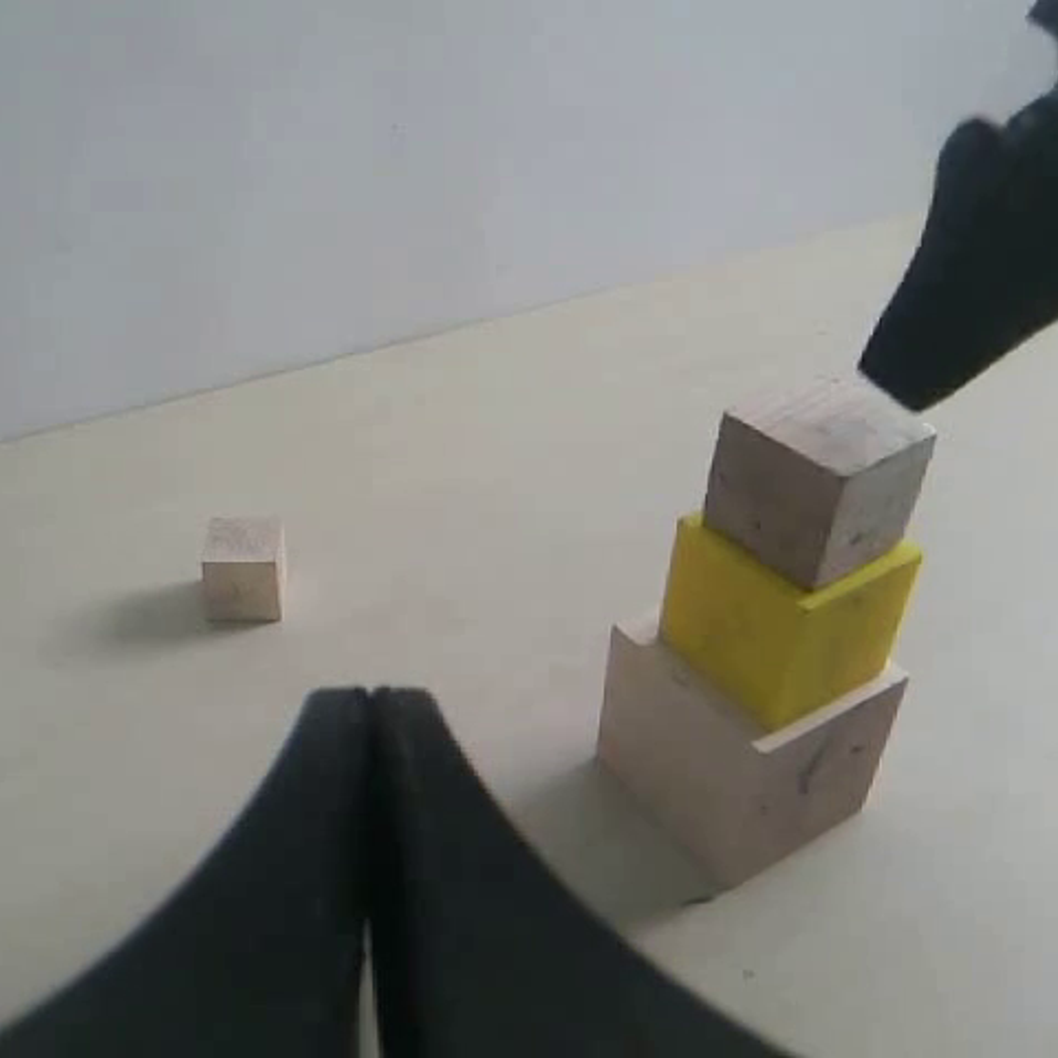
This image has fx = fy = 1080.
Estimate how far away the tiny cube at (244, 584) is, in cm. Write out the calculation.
Physical size ≈ 5.3 cm
Opposite edges: (244, 519), (244, 620)
Size in the image = 620 − 519 = 101 px
Depth = focal length × physical size / size in the image = 1080 × 5.3 / 101 = 56.7 cm
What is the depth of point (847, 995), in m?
0.396
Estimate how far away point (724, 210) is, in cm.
91.0
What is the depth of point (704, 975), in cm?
40.5
